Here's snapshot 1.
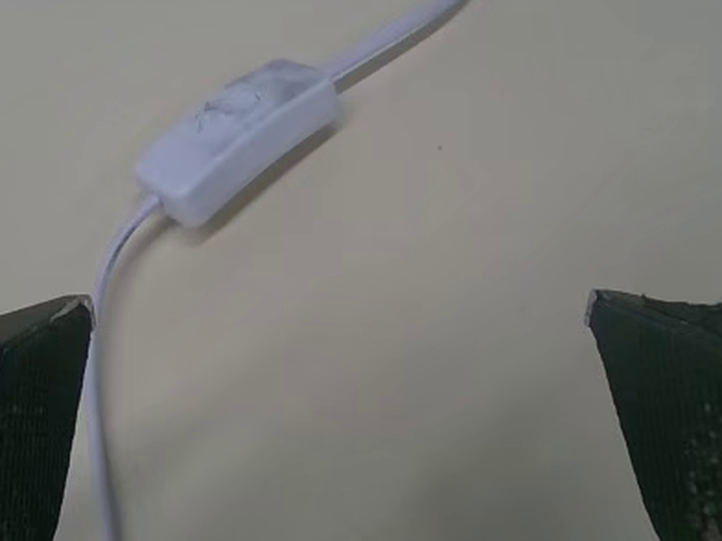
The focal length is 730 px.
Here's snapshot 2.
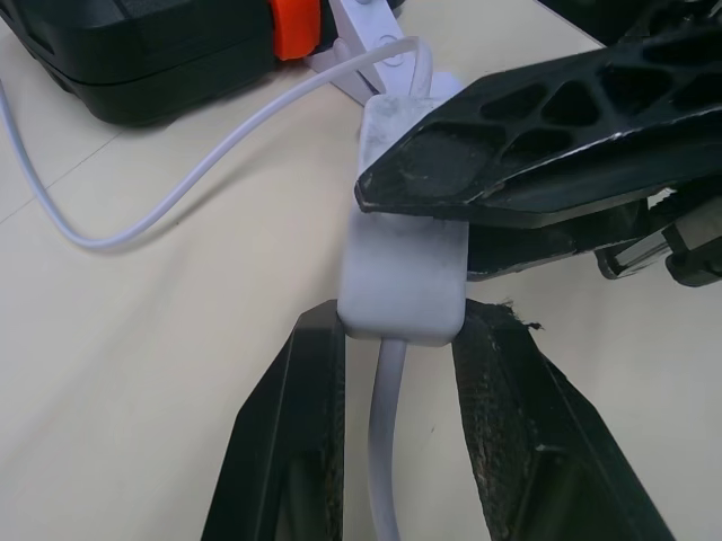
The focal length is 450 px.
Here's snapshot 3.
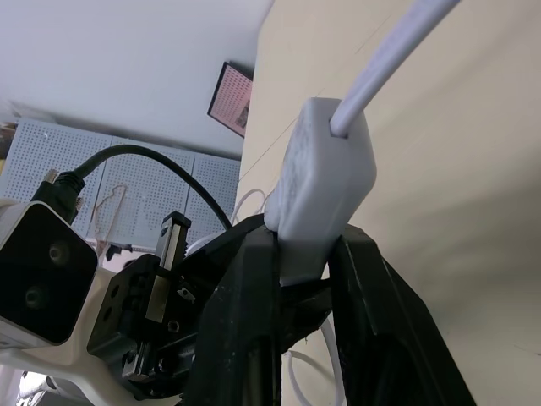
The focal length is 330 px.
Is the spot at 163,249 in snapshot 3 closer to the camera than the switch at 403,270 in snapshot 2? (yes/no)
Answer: no
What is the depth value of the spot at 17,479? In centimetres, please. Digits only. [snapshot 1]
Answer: 7.1
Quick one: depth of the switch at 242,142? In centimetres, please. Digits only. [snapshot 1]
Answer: 18.8
